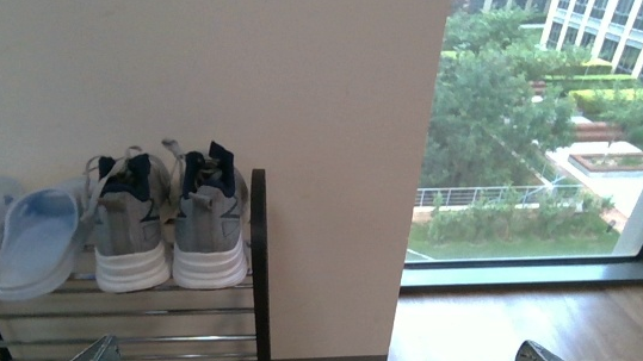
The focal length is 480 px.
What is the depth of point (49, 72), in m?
0.576
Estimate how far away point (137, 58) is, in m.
0.572
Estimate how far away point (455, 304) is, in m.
1.322
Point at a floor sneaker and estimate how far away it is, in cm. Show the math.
Pixel: (131, 192)
Endpoints: (94, 220), (164, 220)
Apparent size = 164 − 94 = 70 px
Actual size ≈ 7.4 cm
Distance = focal length × actual size ÷ apparent size = 480 × 7.4 ÷ 70 = 50.7 cm
